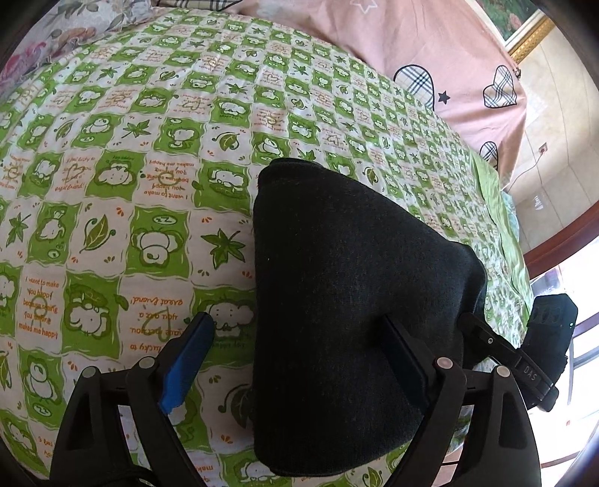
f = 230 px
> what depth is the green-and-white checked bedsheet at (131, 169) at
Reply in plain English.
It's roughly 4.9 inches from the lens.
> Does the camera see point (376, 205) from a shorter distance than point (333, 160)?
Yes.
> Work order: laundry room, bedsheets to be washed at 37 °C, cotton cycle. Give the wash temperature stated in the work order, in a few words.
37 °C
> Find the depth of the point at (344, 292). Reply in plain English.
3.9 inches from the camera.
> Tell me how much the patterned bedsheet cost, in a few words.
Can't tell from the photo.
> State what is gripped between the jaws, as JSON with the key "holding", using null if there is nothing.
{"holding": null}
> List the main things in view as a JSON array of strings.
["black fabric item", "green and white patterned bedsheet", "pink cloth with hearts and stars", "floral cloth", "tiled wall", "gripper jaws"]
